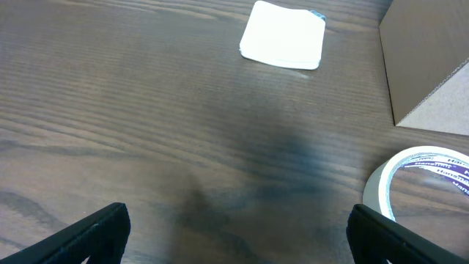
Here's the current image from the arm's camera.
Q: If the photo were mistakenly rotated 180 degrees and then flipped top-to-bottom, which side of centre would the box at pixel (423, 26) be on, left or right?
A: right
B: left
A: B
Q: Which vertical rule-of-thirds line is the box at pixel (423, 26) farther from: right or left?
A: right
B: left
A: B
